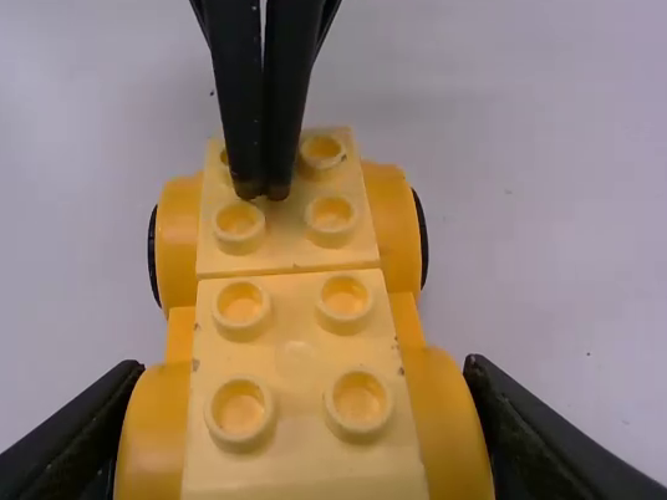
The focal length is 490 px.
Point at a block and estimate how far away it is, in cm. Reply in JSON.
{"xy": [300, 412], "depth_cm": 6.7}
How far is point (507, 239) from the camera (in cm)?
13.7
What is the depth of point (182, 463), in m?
0.07
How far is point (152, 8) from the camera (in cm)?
23.3
